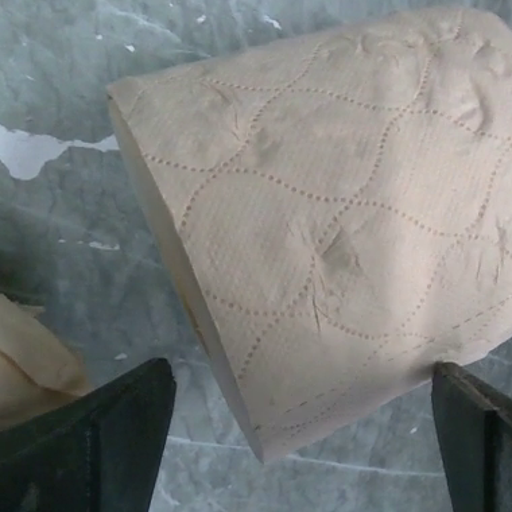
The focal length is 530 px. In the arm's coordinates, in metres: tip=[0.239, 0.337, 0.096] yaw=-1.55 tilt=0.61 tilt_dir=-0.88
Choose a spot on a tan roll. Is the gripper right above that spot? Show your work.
Tan roll: pixel (364, 194)
Where the gripper would land: (311, 365)
Error right in the picture ~ 0.007 m
Error up in the picture ~ 0.053 m
Picture right, in the arm's axes = (cos(yaw), sin(yaw)) = (cos(-1.55), sin(-1.55)) = (0.021, -1.000)
Picture up, in the arm's axes = (-sin(yaw), cos(yaw)) = (1.000, 0.021)
Move = error right * picture right + error up * picture up = 0.007 * (0.021, -1.000) + 0.053 * (1.000, 0.021) = (0.053, -0.006) m
Goal = tip + move = (0.239, 0.337) + (0.053, -0.006) = (0.292, 0.331) m
Distance to move = sqrt(0.053**2 + (-0.006)**2) = 0.053 m
Lined up (within 0.02 m)? 0.053 >= 0.02, so no
